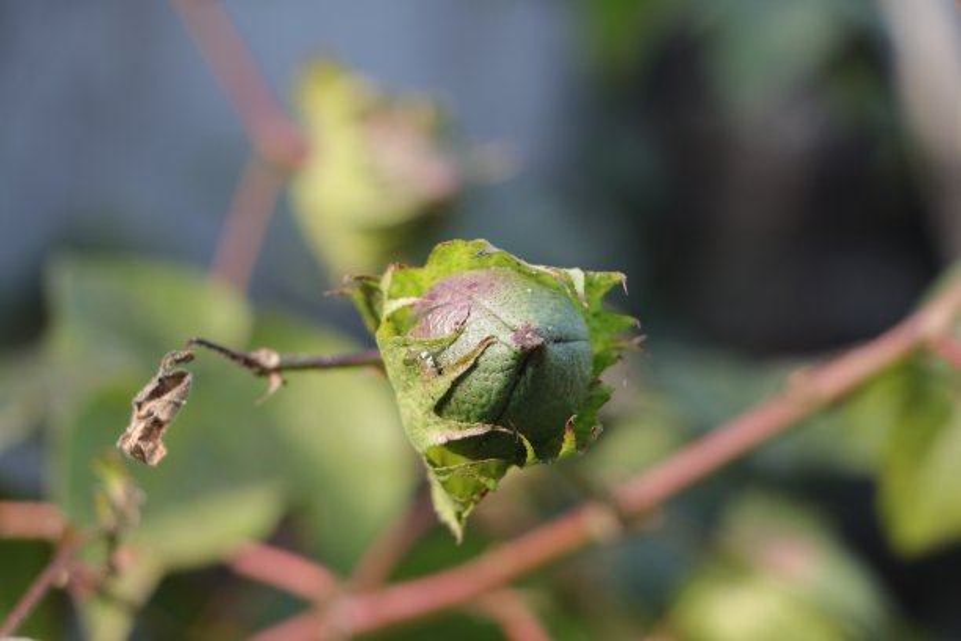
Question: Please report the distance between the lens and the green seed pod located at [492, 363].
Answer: ~26.8 centimetres.

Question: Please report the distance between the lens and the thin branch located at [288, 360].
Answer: ~27.7 centimetres.

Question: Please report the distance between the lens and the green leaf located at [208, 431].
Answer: ~42.8 centimetres.

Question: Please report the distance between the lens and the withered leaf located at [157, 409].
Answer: ~27.3 centimetres.

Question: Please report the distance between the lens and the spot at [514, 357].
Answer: ~26.7 centimetres.

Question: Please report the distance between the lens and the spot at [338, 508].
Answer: ~45.9 centimetres.

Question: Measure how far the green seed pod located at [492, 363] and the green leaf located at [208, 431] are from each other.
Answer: ~17.2 centimetres.

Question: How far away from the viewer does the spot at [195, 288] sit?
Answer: ~46.5 centimetres.

